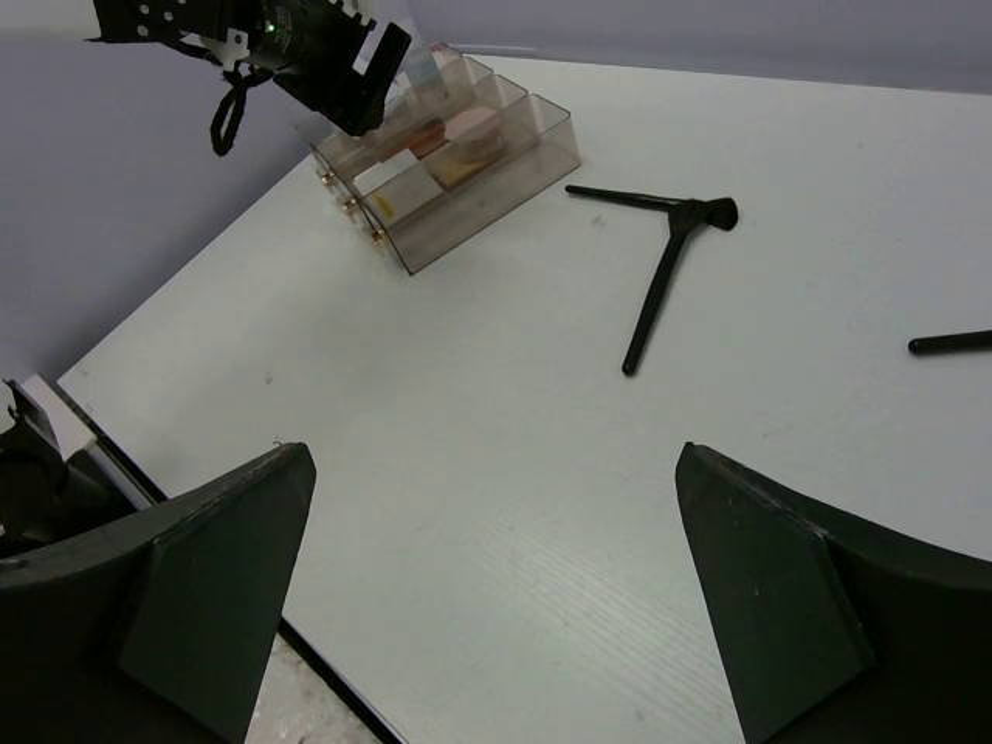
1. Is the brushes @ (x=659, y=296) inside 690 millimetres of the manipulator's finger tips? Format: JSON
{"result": true}
